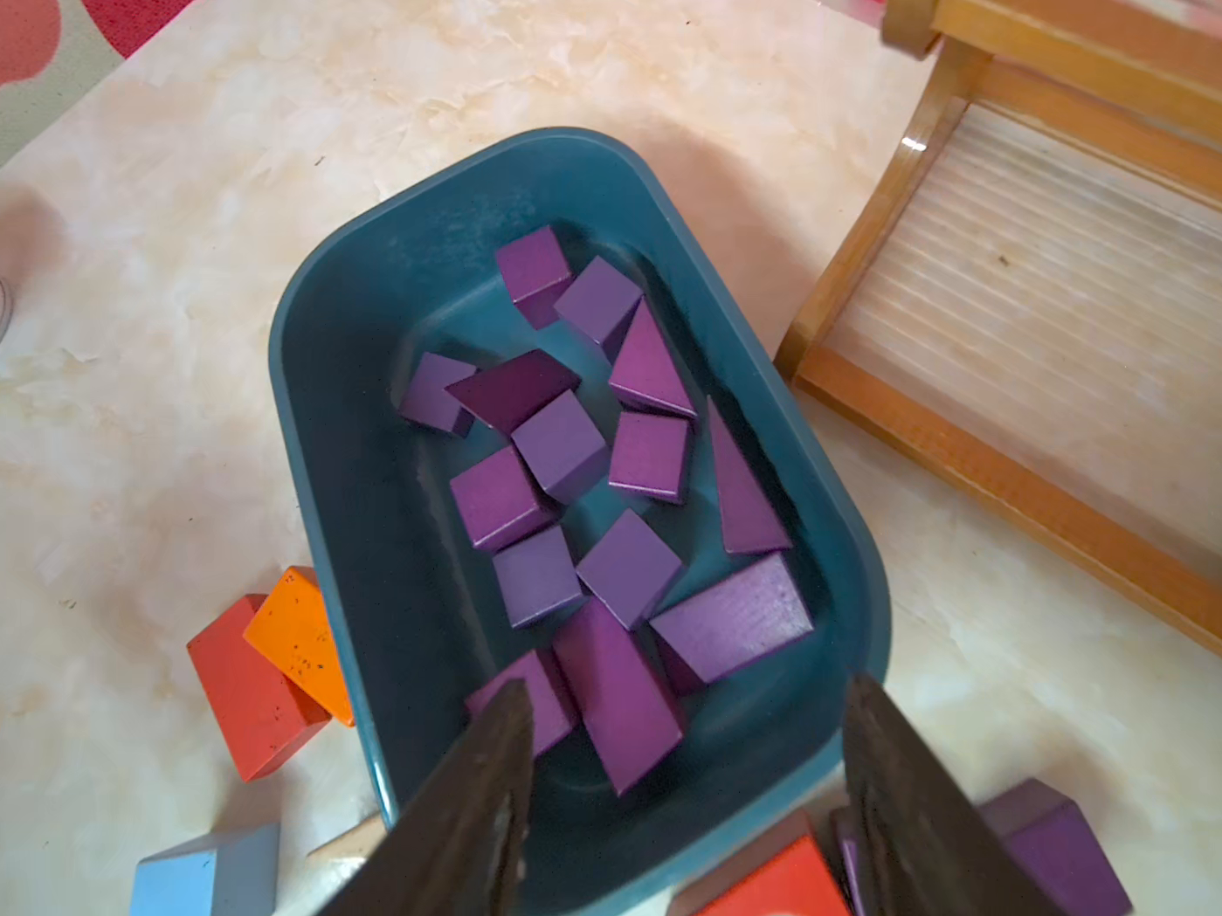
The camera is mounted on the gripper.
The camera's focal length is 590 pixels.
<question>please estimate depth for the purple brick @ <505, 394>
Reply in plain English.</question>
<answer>That's 0.252 m.</answer>
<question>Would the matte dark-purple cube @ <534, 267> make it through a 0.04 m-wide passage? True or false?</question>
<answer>true</answer>
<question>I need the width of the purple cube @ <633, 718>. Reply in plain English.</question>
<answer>The purple cube @ <633, 718>: about 0.031 m.</answer>
